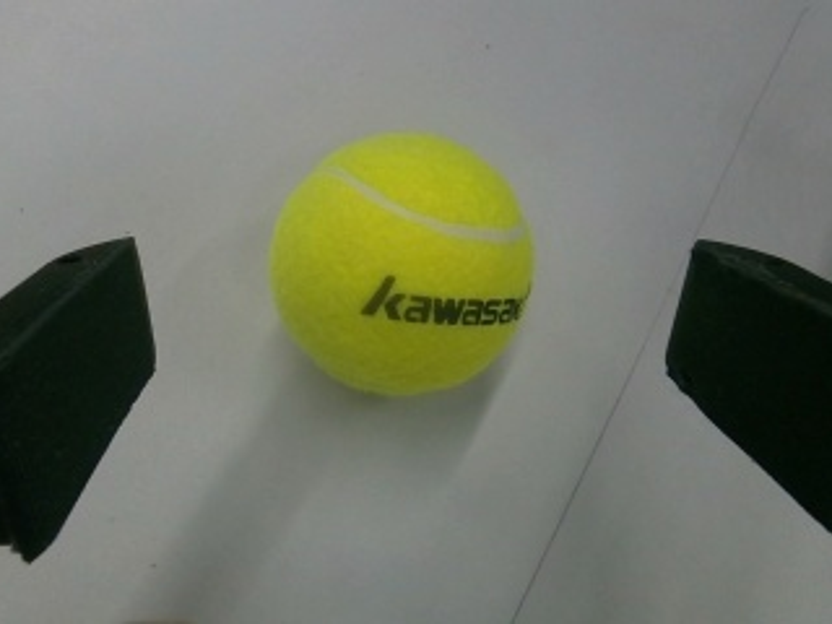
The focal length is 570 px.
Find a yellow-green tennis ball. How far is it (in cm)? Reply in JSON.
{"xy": [404, 237], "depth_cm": 11.6}
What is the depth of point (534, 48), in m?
0.238
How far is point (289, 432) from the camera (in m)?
0.161
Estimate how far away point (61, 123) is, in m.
0.193
